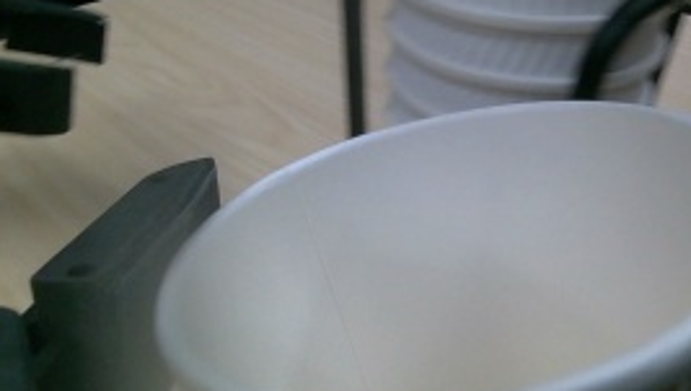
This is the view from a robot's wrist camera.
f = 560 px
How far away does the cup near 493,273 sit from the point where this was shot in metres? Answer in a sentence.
The depth is 0.089 metres.
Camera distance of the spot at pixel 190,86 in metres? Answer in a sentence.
It's 0.359 metres away.
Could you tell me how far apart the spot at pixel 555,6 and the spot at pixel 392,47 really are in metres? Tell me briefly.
0.052 metres
